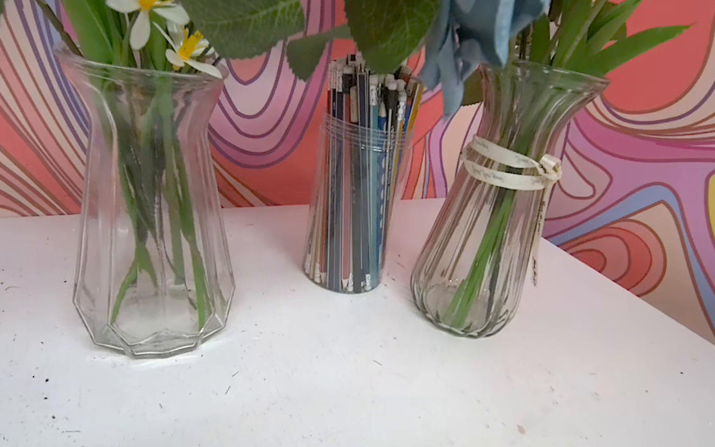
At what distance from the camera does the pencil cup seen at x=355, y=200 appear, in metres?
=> approx. 0.390 m
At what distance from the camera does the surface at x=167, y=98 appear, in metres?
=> approx. 0.239 m
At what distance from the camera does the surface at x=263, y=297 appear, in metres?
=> approx. 0.390 m
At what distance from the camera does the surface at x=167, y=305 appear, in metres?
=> approx. 0.288 m
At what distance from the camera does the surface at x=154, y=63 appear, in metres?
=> approx. 0.233 m
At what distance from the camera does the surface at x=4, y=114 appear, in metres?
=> approx. 0.431 m
